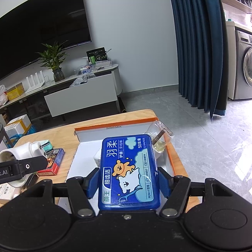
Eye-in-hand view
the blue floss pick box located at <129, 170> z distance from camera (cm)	13
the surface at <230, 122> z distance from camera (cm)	99
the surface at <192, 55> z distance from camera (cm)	109
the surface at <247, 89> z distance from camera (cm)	121
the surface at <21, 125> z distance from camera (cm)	107
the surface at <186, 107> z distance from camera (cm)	131
